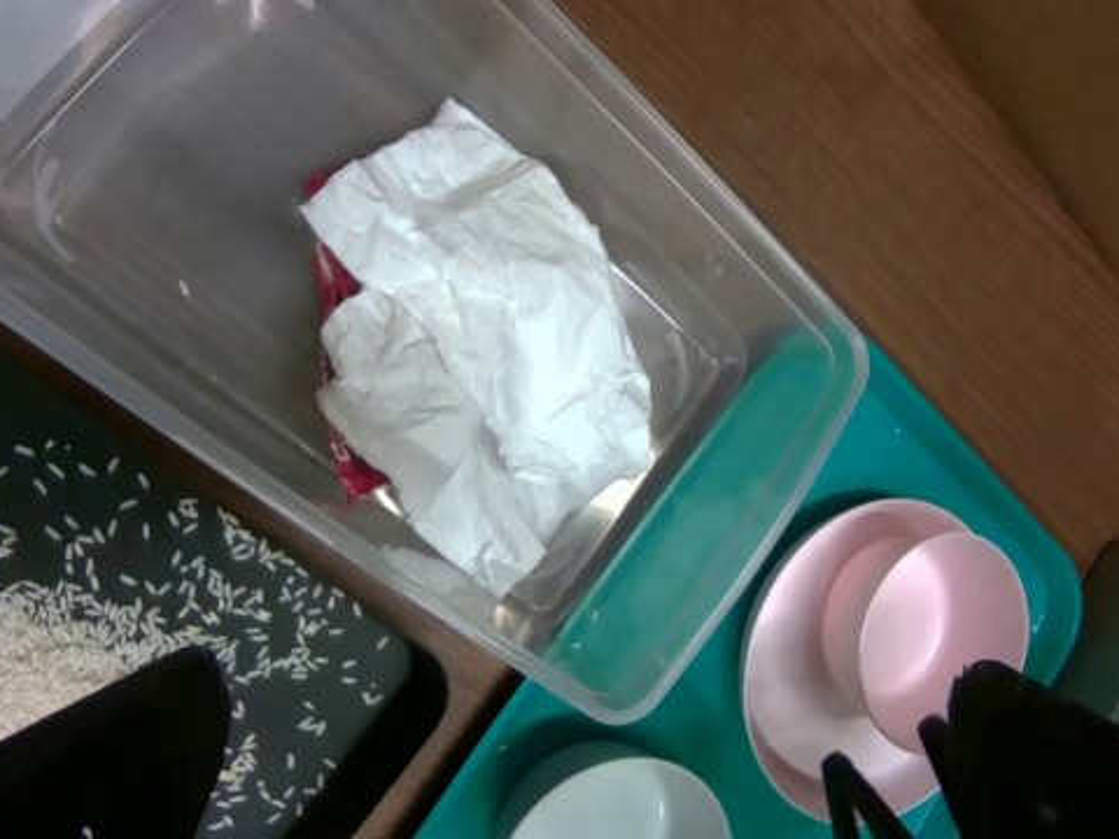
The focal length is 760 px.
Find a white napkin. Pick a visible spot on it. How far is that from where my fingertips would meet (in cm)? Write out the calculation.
Where the fingertips would meet: pixel (585, 690), depth ≈ 9.5 cm
White napkin: pixel (488, 395), depth ≈ 30.6 cm
Forward = object depth - fingertip depth = 30.6 - 9.5 = 21.1 cm
Right of the fingertips ≈ -4.1 cm
Down from the fingertips ≈ -4.5 cm
Straight-line distance = sqrt(forward^2 + right^2 + down^2) = sqrt(21.1^2 + (-4.1)^2 + (-4.5)^2) = 22.0 cm
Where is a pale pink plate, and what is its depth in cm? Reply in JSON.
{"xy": [810, 721], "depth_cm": 43.1}
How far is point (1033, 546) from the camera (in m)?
0.483
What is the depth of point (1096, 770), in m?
0.069
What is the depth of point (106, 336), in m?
0.297
